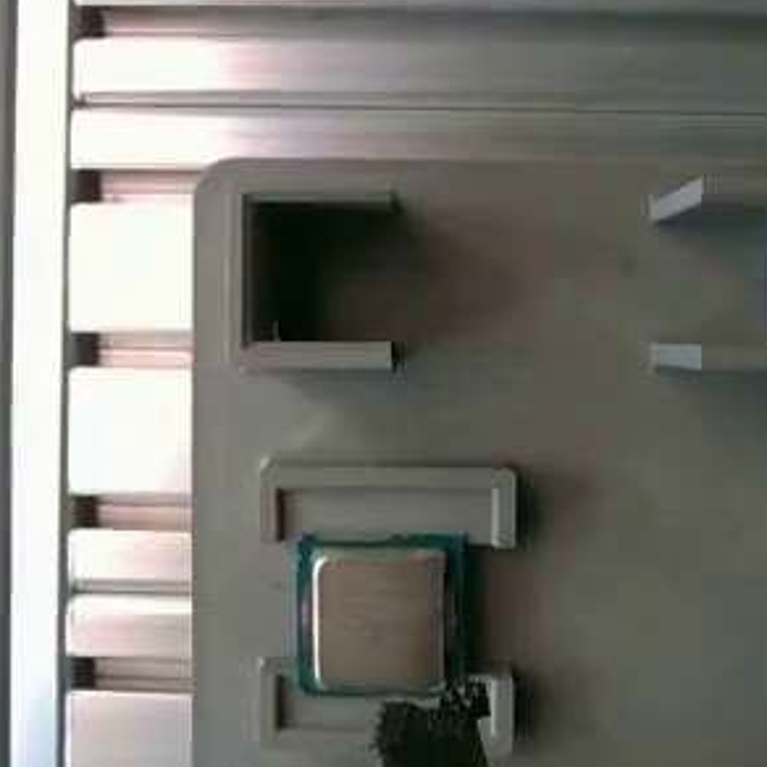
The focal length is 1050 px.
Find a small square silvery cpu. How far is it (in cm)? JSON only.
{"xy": [379, 602], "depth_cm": 23.2}
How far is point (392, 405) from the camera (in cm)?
24.6
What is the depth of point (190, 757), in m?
0.26
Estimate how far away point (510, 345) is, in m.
0.24
